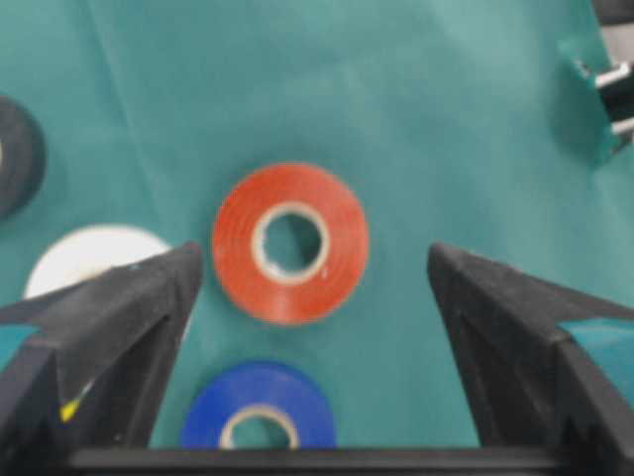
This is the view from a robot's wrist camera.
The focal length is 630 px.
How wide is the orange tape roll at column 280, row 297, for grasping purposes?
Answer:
Around 7.5 cm, I'd say.
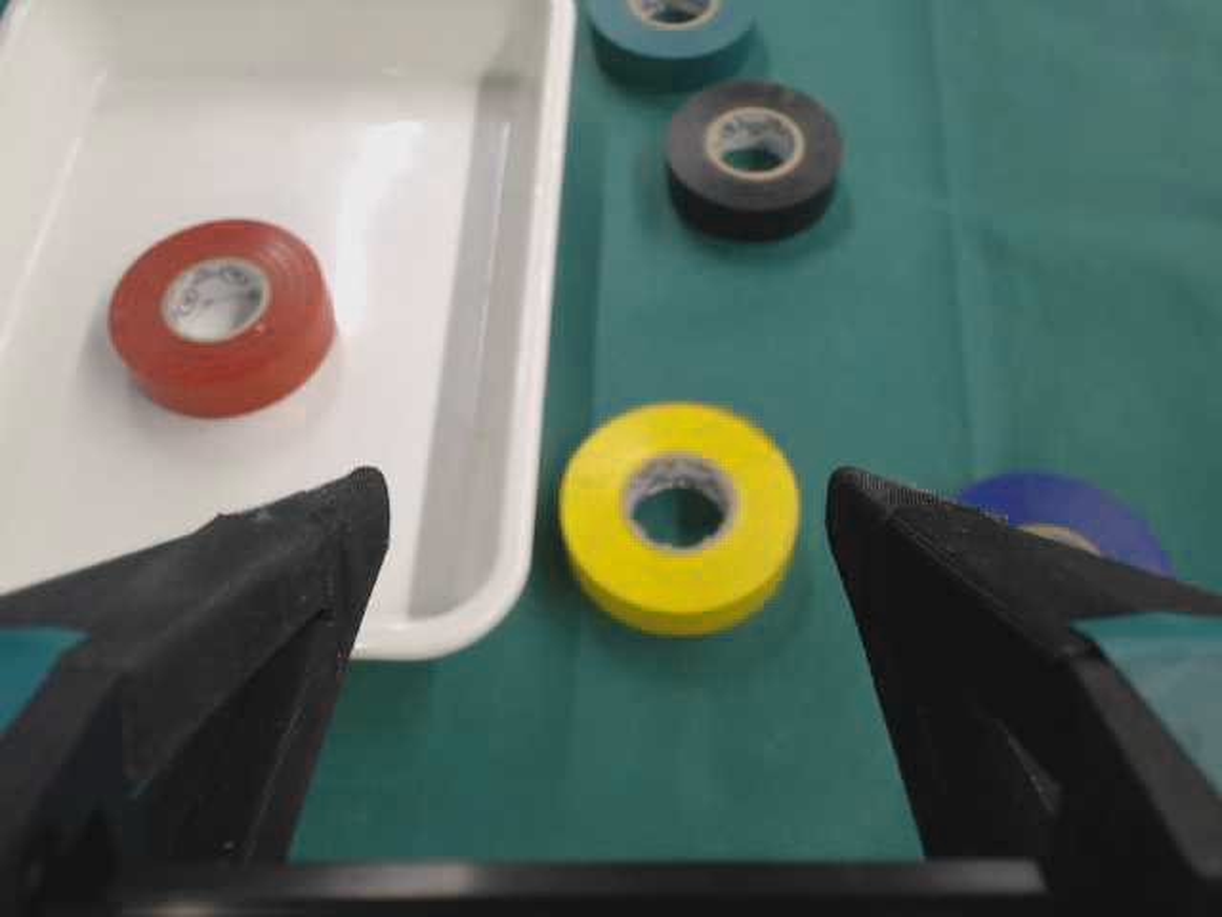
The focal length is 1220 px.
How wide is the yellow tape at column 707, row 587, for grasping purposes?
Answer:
Around 7.4 cm, I'd say.
